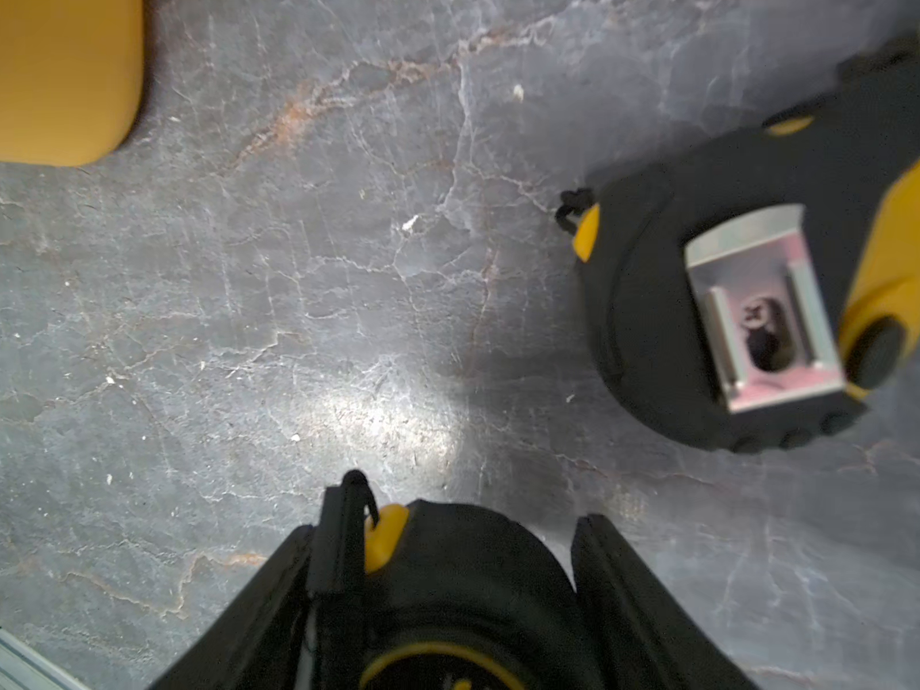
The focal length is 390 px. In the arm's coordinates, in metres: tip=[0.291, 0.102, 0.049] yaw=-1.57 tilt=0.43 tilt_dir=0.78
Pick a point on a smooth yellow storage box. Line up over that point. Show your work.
Smooth yellow storage box: at (20, 73)
Going straight down, the gripper lands at: (486, 469)
Offset right in the picture ≈ -0.132 m
Offset up in the picture ≈ 0.116 m
Picture right, in the arm's axes = (cos(yaw), sin(yaw)) = (cos(-1.57), sin(-1.57)) = (0.001, -1.000)
Picture up, in the arm's axes = (-sin(yaw), cos(yaw)) = (1.000, 0.001)
Move = offset right × picture right + offset up × picture up = -0.132 × (0.001, -1.000) + 0.116 × (1.000, 0.001) = (0.116, 0.132) m
Goal = tip + move = (0.291, 0.102) + (0.116, 0.132) = (0.407, 0.234) m
Distance to move = √(0.116² + 0.132²) = 0.176 m
Already lined up (within 0.02 m)? 0.176 ≥ 0.02, so no
